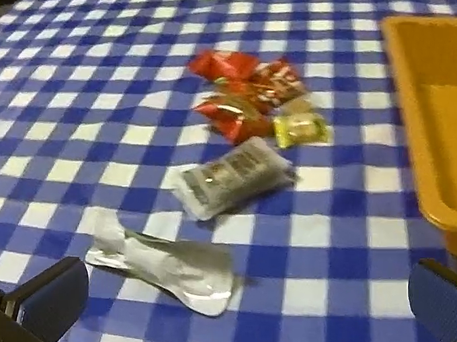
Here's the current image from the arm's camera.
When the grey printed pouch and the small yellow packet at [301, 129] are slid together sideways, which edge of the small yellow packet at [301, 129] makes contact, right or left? Left.
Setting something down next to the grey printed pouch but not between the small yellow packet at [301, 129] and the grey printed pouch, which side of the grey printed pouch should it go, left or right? Left.
